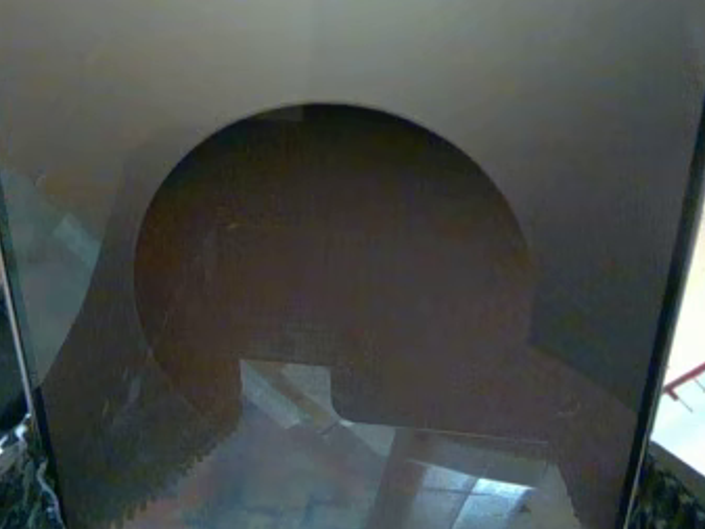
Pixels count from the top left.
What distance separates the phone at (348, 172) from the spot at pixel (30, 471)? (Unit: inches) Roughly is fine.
around 2 inches
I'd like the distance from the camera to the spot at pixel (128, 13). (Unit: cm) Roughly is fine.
around 7 centimeters
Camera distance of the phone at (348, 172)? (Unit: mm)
around 76 millimeters
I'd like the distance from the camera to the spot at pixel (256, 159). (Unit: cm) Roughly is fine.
around 8 centimeters
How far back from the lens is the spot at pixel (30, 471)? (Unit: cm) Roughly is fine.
around 9 centimeters
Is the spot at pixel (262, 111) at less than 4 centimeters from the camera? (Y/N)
N
